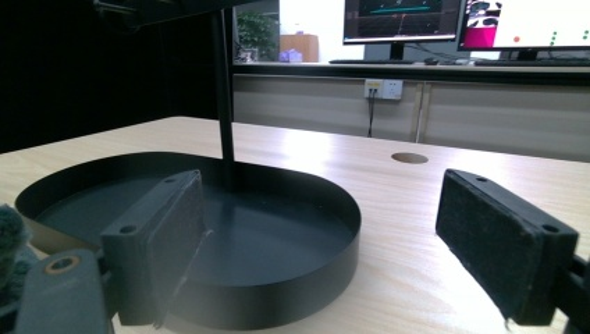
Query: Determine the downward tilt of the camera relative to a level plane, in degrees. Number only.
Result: 20
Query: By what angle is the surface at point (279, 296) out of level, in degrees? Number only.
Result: 88
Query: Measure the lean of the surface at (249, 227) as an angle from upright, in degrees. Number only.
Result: 89
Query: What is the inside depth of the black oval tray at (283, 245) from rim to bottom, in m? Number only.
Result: 0.027
